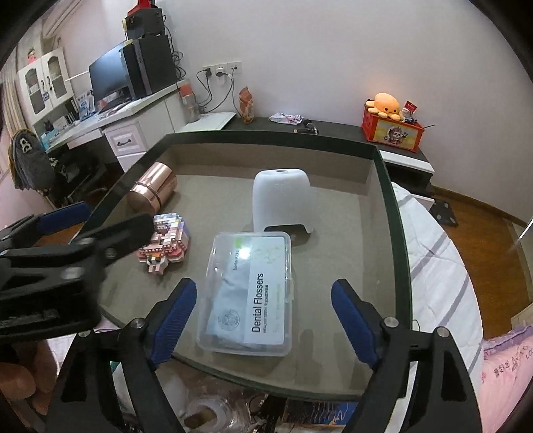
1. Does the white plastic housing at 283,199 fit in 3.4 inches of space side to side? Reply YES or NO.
YES
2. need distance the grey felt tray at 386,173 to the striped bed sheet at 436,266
about 4.4 inches
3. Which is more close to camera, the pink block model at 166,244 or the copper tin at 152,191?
the pink block model
